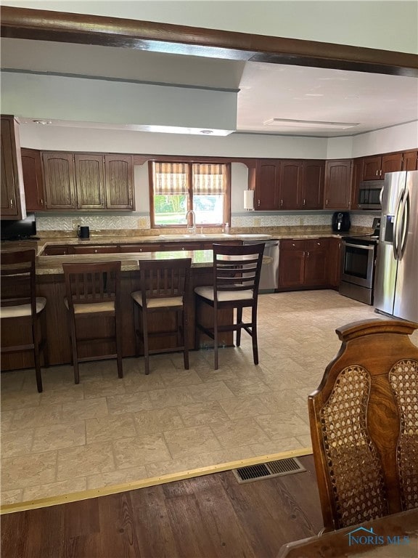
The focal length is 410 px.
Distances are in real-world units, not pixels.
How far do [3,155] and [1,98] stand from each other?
1.66 feet

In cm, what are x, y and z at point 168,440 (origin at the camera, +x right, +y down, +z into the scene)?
(-25, 101, 256)

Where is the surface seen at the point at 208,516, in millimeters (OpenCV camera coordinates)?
(-2, 1115, 1936)

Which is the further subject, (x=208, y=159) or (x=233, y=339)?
(x=208, y=159)

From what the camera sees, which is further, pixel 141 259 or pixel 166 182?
pixel 166 182

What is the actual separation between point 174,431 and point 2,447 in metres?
1.04

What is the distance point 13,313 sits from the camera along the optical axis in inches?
122

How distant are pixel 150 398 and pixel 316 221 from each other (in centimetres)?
535

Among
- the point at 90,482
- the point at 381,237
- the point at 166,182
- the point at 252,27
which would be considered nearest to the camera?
the point at 252,27

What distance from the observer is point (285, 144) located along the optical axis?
22.4ft

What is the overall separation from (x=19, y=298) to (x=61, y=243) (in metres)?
2.72

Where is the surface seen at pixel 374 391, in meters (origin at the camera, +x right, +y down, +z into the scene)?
(0.47, 0.32, 1.16)

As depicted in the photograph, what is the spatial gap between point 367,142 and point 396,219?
1835 mm

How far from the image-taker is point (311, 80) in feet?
11.7

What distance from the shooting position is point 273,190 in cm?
684

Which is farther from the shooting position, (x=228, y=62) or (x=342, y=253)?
(x=342, y=253)

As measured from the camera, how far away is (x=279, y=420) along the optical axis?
2818 millimetres

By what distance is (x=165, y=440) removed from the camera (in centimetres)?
256

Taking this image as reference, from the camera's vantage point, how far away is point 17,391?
3.21 metres

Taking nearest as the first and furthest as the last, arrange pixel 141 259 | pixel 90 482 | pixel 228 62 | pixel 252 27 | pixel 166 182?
pixel 252 27 < pixel 90 482 < pixel 228 62 < pixel 141 259 < pixel 166 182

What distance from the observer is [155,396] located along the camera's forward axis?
10.3ft

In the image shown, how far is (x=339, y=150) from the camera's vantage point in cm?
690

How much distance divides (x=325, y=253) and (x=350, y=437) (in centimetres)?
601
